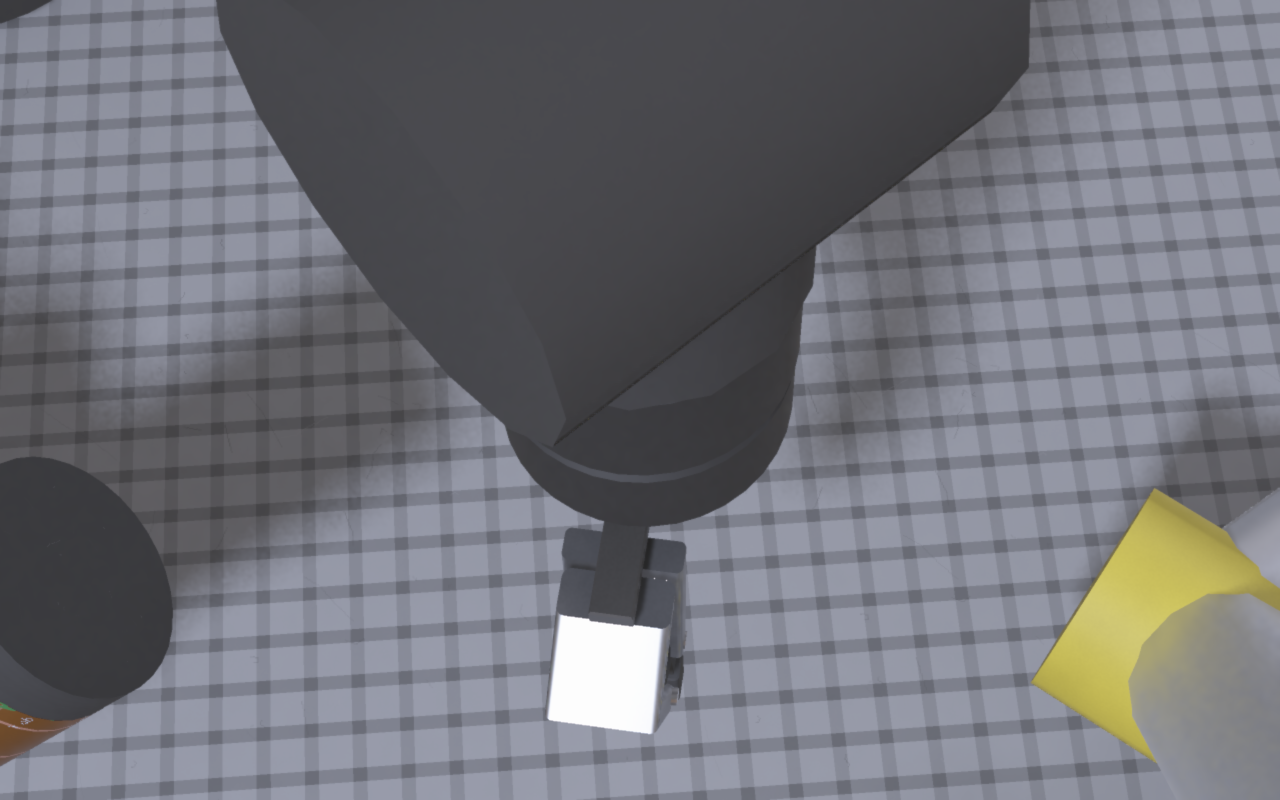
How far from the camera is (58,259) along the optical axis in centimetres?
80.4

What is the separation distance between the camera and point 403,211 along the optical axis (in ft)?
1.10

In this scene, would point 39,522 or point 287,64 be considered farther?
point 39,522

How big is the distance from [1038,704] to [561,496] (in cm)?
32.2

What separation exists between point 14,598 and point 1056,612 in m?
0.39

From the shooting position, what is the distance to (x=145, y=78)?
2.743ft

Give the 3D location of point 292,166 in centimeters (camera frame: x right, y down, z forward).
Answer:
(-6.5, -4.4, 38.6)

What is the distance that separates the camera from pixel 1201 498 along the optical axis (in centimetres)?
76.8

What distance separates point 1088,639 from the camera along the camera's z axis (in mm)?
628

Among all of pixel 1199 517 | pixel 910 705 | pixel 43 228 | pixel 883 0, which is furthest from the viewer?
pixel 43 228

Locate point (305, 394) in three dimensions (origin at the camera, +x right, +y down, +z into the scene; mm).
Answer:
(-127, -2, 782)

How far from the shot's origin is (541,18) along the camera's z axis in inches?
12.19

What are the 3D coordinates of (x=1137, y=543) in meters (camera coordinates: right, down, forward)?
(0.152, 0.044, 0.629)

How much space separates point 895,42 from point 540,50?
0.06m

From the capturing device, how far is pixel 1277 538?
2.092 ft

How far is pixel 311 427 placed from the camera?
0.78 meters

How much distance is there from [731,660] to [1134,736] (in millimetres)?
159

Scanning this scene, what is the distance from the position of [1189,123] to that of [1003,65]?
505 millimetres

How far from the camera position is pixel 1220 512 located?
0.77 m

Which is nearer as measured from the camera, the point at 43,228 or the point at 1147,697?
the point at 1147,697

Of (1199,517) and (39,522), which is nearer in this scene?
(39,522)

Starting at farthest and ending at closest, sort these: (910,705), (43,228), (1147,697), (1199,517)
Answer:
(43,228), (910,705), (1199,517), (1147,697)

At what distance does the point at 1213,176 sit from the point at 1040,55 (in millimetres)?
86
